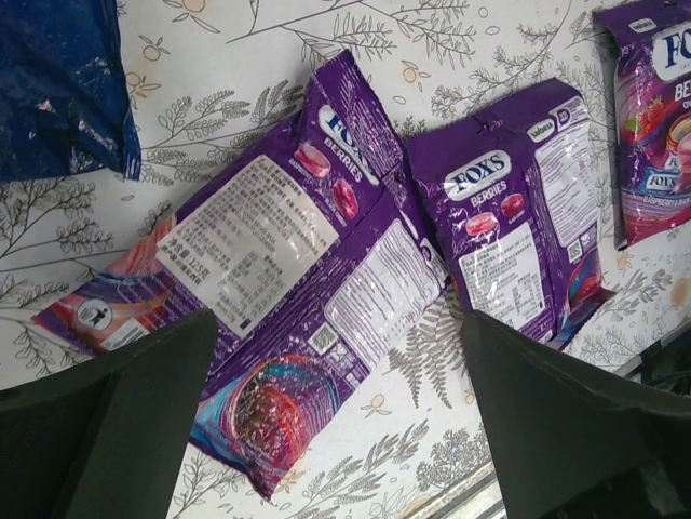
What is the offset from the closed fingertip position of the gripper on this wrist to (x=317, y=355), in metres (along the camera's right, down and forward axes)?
(-0.010, 0.021, 0.038)

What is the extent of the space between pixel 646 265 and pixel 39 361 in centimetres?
42.1

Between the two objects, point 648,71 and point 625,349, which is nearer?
point 648,71

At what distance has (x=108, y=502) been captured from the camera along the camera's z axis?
0.268 feet

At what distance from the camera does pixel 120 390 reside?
0.278ft

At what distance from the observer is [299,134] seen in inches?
6.97

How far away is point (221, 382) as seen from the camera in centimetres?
16.7

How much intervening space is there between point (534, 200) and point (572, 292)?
0.07 meters

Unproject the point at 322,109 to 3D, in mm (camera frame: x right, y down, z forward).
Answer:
(-11, -67, 179)

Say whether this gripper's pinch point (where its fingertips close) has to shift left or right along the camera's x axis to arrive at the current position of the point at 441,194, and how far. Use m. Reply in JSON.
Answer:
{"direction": "right", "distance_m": 0.051}

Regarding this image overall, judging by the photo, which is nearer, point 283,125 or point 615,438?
point 615,438

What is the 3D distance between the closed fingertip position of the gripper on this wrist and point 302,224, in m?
0.04

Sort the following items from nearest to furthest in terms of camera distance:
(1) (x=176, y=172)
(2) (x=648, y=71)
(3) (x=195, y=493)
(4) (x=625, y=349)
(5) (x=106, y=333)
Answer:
(5) (x=106, y=333), (1) (x=176, y=172), (3) (x=195, y=493), (2) (x=648, y=71), (4) (x=625, y=349)

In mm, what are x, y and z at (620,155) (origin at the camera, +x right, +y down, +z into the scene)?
(196, -79, 299)

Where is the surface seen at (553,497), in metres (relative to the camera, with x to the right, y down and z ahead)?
(0.042, 0.048, 0.085)

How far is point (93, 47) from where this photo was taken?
14.1cm

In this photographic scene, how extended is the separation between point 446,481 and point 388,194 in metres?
0.20

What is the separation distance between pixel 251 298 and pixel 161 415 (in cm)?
6.8

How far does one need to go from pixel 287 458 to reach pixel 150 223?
12.3 centimetres

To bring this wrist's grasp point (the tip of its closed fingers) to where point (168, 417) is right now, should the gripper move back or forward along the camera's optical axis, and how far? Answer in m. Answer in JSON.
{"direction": "back", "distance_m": 0.040}

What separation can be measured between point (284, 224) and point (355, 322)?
59 millimetres

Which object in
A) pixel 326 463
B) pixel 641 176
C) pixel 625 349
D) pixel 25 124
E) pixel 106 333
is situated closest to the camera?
pixel 25 124

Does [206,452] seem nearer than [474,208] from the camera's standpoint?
Yes

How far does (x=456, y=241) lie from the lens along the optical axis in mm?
223

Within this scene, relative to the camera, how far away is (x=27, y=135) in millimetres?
131

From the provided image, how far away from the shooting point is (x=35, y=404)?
67mm

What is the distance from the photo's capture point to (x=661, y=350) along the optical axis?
38.5 centimetres
